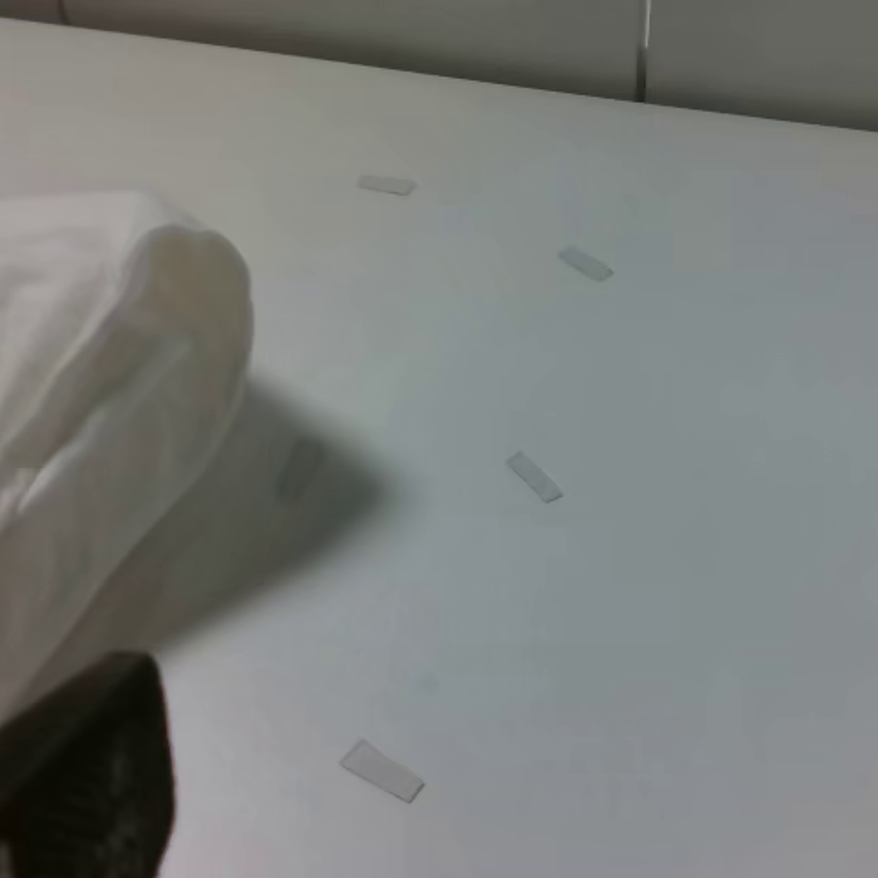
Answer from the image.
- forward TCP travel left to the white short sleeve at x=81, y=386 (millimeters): 277
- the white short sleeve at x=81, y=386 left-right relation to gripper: left
